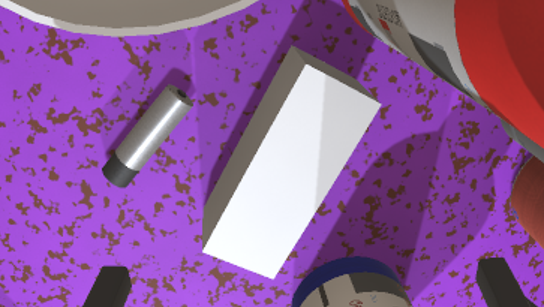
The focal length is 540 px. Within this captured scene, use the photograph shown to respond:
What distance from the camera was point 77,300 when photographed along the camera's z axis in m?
0.27

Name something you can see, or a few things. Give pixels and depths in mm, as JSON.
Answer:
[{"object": "battery", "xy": [147, 137], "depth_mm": 226}, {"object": "block", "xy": [285, 163], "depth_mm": 211}]

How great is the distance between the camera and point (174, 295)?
0.901 feet

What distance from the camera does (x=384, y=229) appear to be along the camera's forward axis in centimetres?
27.3

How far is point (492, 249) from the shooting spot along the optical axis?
286 mm

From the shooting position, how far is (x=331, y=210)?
10.43 inches

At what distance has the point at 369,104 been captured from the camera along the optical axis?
20.5cm

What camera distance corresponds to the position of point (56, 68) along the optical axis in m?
0.22

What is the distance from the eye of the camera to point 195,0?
0.619ft
